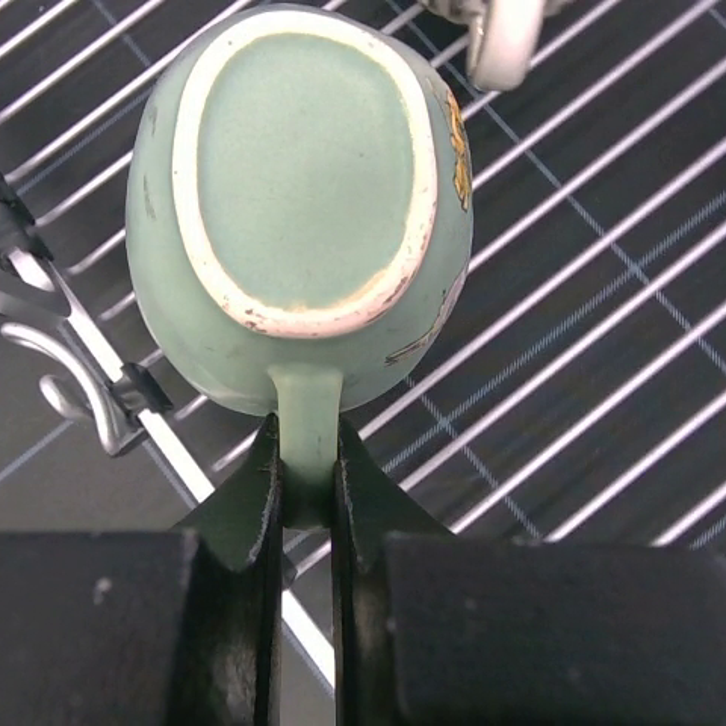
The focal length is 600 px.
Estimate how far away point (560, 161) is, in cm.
26.7
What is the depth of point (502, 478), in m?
0.251
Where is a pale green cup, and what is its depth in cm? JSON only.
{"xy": [300, 218], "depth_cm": 10.0}
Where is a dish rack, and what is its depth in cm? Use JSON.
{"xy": [602, 392], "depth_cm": 25.3}
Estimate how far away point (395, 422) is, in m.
0.257
